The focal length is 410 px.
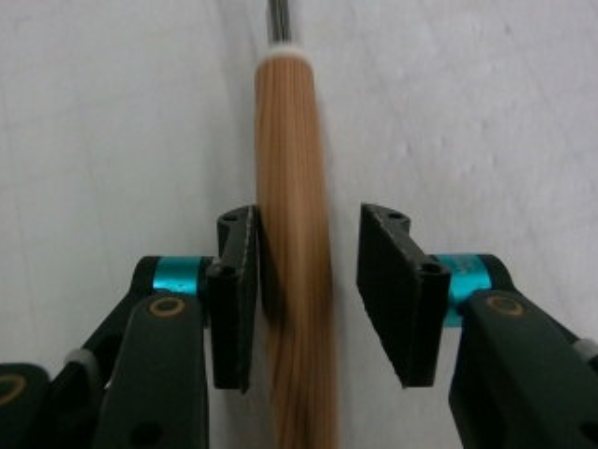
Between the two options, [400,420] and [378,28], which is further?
[378,28]

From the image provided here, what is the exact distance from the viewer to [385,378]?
0.357 feet

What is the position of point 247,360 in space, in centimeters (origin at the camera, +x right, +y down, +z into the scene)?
(-1.0, 2.6, 7.6)

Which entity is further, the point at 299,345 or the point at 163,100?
the point at 163,100

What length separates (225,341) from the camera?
0.229ft

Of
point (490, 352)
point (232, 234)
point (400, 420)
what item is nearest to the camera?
point (490, 352)

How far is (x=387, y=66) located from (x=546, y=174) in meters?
0.06

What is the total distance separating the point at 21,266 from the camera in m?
0.11

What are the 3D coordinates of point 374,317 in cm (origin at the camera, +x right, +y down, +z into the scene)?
(1.6, 2.0, 8.8)

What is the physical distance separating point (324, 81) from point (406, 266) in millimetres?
79

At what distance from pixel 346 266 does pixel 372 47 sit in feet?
0.24

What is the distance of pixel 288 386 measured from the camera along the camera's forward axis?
8.5 centimetres

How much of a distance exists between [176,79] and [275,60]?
1.62 inches

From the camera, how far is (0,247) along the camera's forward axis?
11.1 cm

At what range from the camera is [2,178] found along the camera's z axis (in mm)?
116

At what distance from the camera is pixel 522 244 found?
120 millimetres

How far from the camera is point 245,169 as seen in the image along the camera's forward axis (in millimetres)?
121

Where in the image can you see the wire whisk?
(296, 232)
